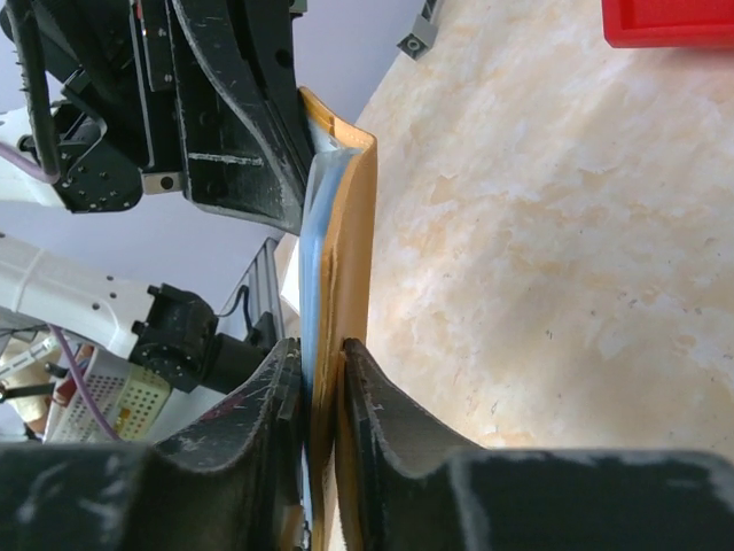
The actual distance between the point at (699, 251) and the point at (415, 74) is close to 43.8 cm.
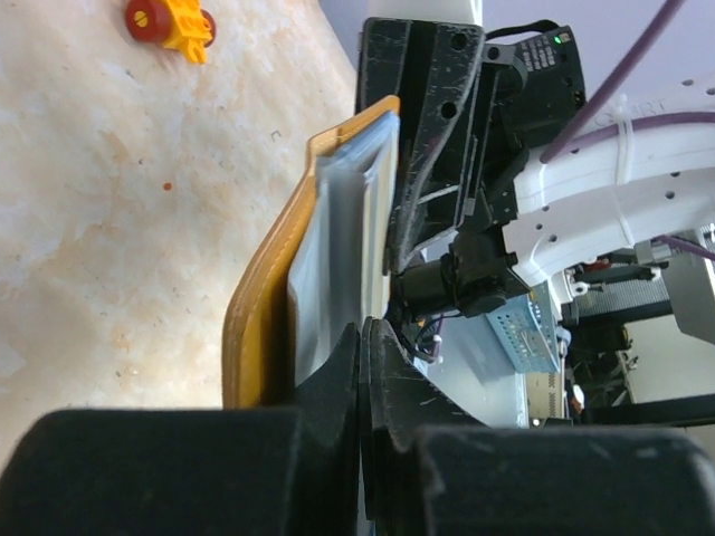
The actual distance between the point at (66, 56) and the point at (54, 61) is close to 1.0 cm.
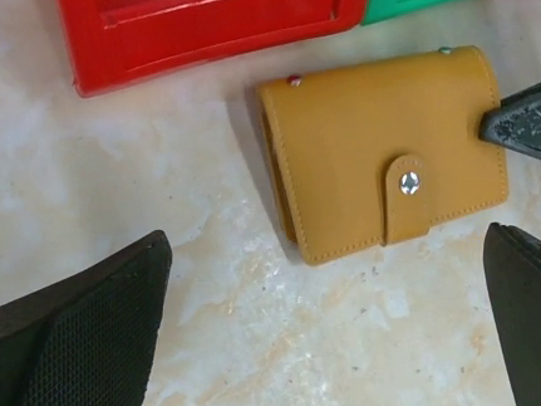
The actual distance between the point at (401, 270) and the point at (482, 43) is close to 14.4 cm.
